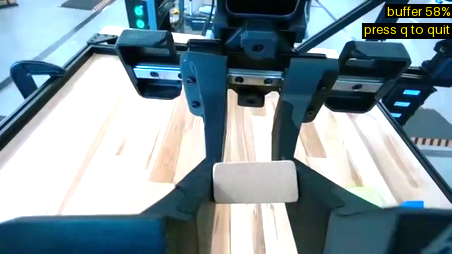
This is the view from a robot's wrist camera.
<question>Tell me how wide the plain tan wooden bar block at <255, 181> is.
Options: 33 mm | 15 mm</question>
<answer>15 mm</answer>
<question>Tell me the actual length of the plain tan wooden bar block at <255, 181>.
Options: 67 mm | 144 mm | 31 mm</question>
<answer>31 mm</answer>
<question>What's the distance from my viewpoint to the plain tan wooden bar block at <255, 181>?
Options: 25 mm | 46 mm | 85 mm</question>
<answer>85 mm</answer>
